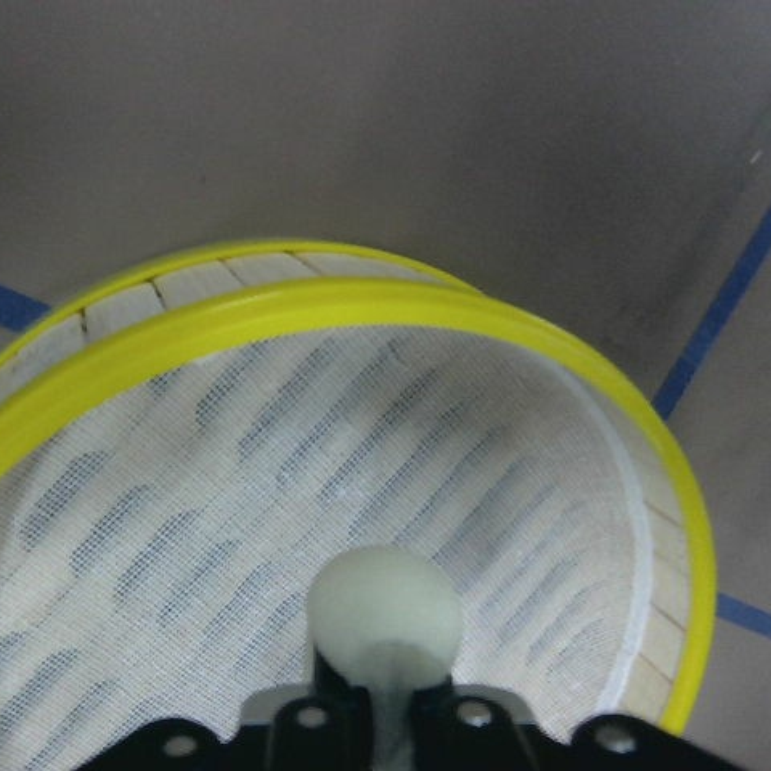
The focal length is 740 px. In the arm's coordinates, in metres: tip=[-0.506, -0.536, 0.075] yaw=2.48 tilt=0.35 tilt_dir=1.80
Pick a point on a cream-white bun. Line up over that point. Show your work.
Cream-white bun: pixel (386, 607)
Spot straight below the gripper: (305, 535)
Gap right in the picture ~ -0.004 m
Gap up in the picture ~ 0.023 m, ignoring height (the point only appears below the landing spot because of the viewpoint)
Picture right, in the arm's axes = (cos(yaw), sin(yaw)) = (cos(2.48), sin(2.48)) = (-0.789, 0.614)
Picture up, in the arm's axes = (-sin(yaw), cos(yaw)) = (-0.614, -0.789)
Move = gap right * picture right + gap up * picture up = -0.004 * (-0.789, 0.614) + 0.023 * (-0.614, -0.789) = (-0.011, -0.021) m
New position = tip + move = (-0.506, -0.536) + (-0.011, -0.021) = (-0.517, -0.557) m
Length of the move = sqrt((-0.011)**2 + (-0.021)**2) = 0.024 m
Lined up to begin with (within 0.02 m)? 0.024 >= 0.02, so no
